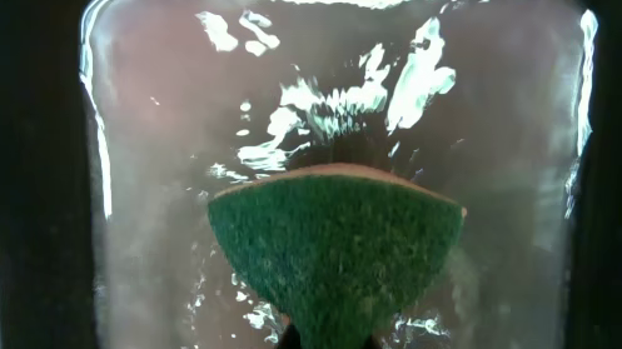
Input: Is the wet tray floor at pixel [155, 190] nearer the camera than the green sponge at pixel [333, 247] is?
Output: no
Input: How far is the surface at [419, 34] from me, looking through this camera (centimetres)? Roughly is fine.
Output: ~14 cm
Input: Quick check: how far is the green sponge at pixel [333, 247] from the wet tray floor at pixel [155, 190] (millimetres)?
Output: ~93 mm
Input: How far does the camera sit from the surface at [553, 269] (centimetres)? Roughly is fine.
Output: ~14 cm
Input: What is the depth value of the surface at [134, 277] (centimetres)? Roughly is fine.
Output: ~15 cm
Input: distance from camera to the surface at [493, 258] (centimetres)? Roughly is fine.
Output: ~14 cm
